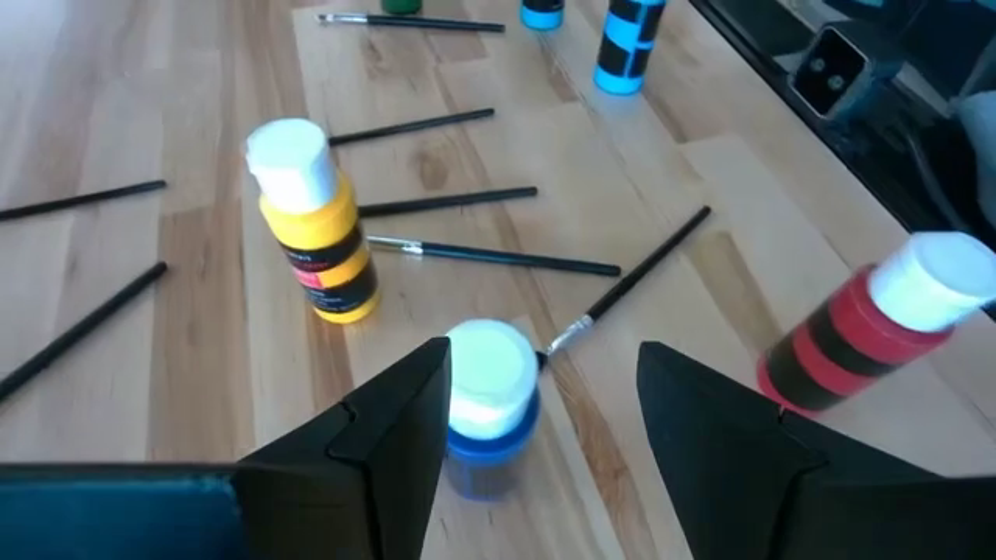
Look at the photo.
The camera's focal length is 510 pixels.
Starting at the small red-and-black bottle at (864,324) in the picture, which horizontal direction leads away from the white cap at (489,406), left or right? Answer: right
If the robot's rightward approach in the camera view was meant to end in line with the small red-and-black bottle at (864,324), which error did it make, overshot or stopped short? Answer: stopped short
